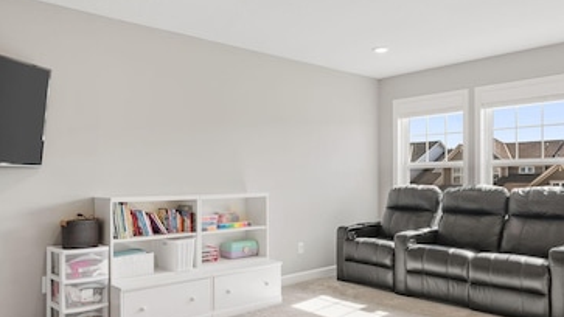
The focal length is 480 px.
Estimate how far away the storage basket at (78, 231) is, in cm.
342.4
